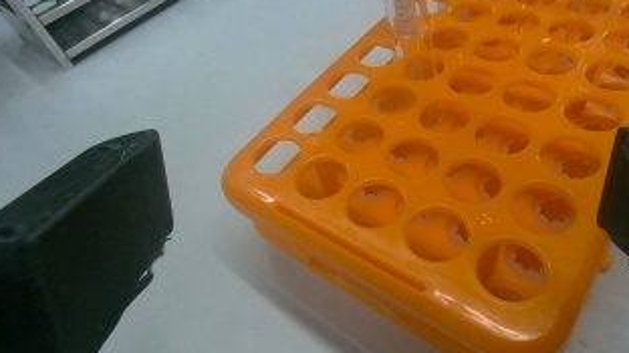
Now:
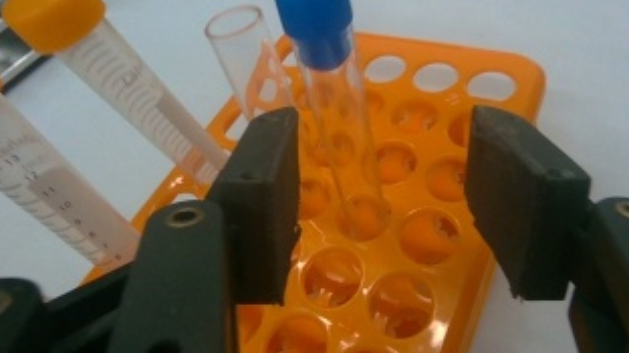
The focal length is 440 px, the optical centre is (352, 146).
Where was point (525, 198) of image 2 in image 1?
on the gripper
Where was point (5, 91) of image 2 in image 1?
out of view
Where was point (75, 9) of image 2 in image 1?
out of view
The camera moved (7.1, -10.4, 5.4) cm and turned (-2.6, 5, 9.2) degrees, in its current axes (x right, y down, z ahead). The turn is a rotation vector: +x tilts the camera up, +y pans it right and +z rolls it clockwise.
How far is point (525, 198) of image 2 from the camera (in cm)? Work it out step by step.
Same point in image 1: it moves with the camera, so can't triangulate
Estimated depth ≈ 7.7 cm
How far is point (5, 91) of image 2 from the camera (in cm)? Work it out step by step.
Same point in image 1: out of view, so can't triangulate
Estimated depth ≈ 33.4 cm
